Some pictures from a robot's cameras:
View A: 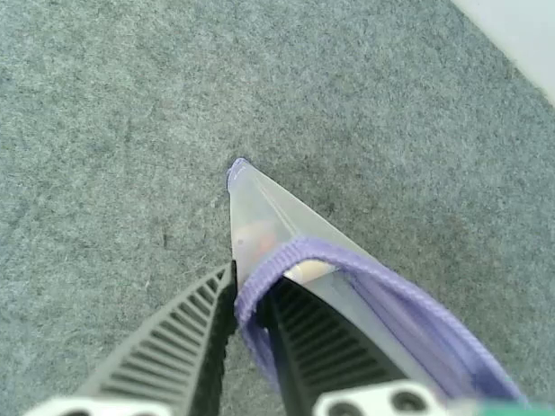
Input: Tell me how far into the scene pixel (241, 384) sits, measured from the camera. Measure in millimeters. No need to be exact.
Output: 290 mm.
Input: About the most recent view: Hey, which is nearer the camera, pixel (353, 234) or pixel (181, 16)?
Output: Pixel (181, 16).
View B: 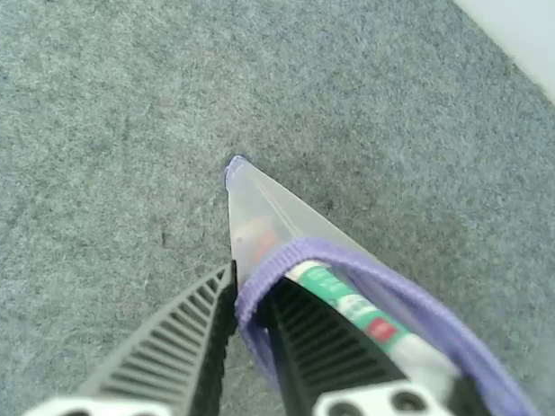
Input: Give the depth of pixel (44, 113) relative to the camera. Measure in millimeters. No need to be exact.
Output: 226 mm.
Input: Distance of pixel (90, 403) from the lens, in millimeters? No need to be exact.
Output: 73 mm.
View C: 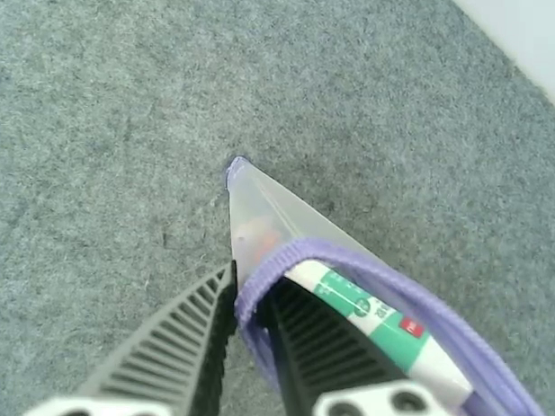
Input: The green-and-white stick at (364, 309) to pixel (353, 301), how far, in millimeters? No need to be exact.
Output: 4 mm.
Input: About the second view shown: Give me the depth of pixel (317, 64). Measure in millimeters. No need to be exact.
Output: 264 mm.
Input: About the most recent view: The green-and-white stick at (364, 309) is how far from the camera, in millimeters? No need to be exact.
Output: 121 mm.
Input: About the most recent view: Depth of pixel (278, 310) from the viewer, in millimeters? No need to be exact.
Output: 112 mm.
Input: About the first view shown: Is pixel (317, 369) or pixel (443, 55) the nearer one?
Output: Pixel (317, 369).
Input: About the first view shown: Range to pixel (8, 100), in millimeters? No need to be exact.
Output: 220 mm.
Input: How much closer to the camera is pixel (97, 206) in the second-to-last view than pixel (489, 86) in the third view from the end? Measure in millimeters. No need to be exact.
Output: 59 mm.
